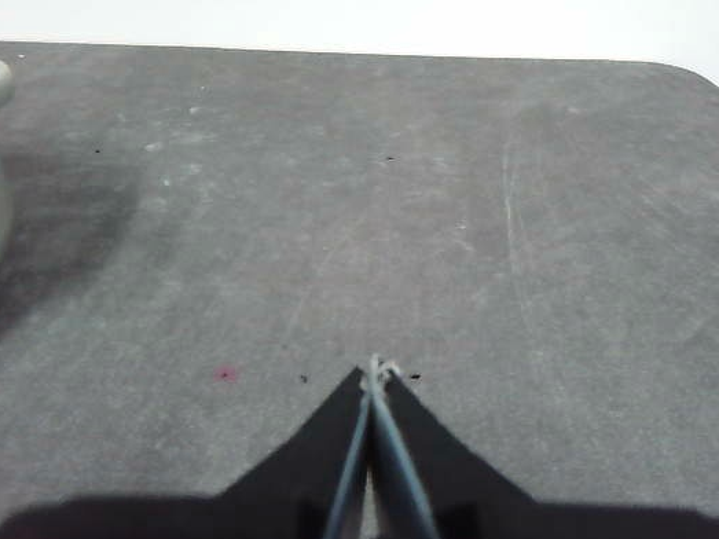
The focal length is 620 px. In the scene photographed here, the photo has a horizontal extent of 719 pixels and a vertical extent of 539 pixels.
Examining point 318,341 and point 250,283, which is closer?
point 318,341

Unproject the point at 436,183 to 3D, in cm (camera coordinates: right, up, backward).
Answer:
(5.8, 6.5, -46.3)

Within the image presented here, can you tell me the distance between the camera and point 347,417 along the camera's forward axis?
0.337 ft

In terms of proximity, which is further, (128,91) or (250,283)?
(128,91)

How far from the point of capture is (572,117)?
0.58 m

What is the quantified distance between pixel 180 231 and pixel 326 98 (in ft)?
0.87

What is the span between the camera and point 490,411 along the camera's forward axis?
27.8 cm

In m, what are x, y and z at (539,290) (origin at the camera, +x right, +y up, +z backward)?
(0.104, -0.012, -0.355)

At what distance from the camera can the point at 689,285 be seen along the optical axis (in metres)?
0.36

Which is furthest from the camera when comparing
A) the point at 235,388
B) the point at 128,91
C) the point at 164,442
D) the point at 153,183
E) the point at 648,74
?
the point at 648,74

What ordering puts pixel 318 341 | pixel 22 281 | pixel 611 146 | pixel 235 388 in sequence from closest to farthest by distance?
pixel 235 388, pixel 318 341, pixel 22 281, pixel 611 146

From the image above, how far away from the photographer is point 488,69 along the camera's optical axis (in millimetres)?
699

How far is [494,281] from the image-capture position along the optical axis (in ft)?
1.19

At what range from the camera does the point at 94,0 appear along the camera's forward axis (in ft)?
2.25

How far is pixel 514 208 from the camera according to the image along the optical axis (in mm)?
434

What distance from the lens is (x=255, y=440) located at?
0.856ft

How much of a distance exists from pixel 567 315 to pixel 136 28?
0.59 m

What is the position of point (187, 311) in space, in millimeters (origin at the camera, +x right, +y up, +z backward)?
(-90, -22, -329)

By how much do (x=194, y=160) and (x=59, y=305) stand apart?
183mm

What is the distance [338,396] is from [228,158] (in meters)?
0.40

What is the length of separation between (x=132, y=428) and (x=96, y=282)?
0.369 feet

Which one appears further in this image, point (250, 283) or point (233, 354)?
point (250, 283)

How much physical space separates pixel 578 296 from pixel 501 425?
0.11 metres
